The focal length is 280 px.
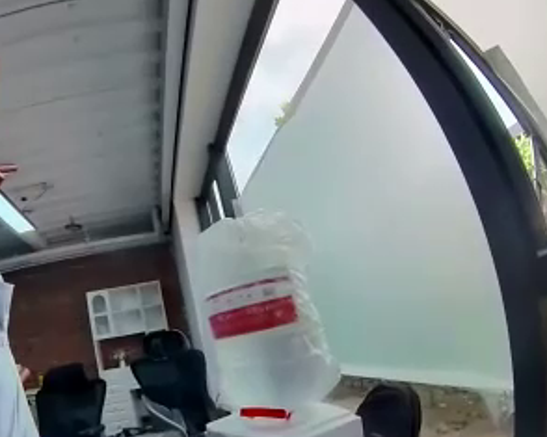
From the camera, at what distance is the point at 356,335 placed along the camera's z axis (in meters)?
1.129

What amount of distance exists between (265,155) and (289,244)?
1166 mm

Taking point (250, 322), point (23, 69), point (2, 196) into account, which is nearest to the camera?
point (250, 322)

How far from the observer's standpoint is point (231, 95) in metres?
1.953

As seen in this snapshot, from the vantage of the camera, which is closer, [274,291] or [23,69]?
[274,291]

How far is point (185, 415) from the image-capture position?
1.437m

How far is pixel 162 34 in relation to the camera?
1.603m

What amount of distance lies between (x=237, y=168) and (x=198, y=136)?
41.4 cm

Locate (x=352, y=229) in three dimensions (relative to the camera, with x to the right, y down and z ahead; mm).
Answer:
(306, 38, 1130)

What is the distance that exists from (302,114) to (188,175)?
170.0 centimetres

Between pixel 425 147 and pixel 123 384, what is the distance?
11.672 feet

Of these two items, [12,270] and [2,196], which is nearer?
[2,196]

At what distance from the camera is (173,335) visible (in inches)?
61.44

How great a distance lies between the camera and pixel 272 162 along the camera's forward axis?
5.434 ft

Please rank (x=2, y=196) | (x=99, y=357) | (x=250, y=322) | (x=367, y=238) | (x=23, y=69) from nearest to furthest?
(x=250, y=322)
(x=367, y=238)
(x=23, y=69)
(x=2, y=196)
(x=99, y=357)

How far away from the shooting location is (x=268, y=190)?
175.3 centimetres

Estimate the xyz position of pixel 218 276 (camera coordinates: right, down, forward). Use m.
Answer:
(-0.118, 0.125, 0.601)

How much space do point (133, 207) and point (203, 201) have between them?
3.407 feet

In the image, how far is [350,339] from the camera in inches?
45.76

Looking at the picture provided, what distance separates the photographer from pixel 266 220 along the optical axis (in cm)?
64.6

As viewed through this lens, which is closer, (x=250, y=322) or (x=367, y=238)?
(x=250, y=322)

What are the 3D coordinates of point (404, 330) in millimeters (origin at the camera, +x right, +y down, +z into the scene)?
(460, 351, 906)

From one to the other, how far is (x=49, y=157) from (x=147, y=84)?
1.133 meters
